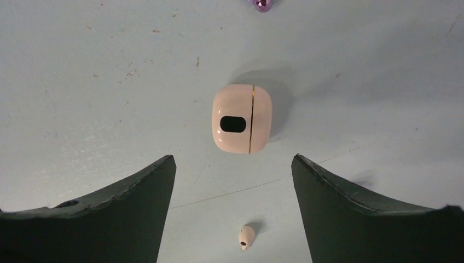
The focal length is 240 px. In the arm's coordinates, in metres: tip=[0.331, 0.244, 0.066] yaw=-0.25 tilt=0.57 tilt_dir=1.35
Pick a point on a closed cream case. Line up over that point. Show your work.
Closed cream case: at (242, 118)
Going straight down, the gripper lands at: (234, 143)
Error right in the picture ≈ 0.006 m
Error up in the picture ≈ 0.020 m
Picture right, in the arm's axes = (cos(yaw), sin(yaw)) = (cos(-0.25), sin(-0.25)) = (0.969, -0.247)
Picture up, in the arm's axes = (-sin(yaw), cos(yaw)) = (0.247, 0.969)
Move = error right * picture right + error up * picture up = 0.006 * (0.969, -0.247) + 0.020 * (0.247, 0.969) = (0.011, 0.018) m
New position = tip + move = (0.331, 0.244) + (0.011, 0.018) = (0.342, 0.262) m
Distance to move = sqrt(0.011^2 + 0.018^2) = 0.021 m
Lined up already (within 0.02 m)? 0.021 >= 0.02, so no
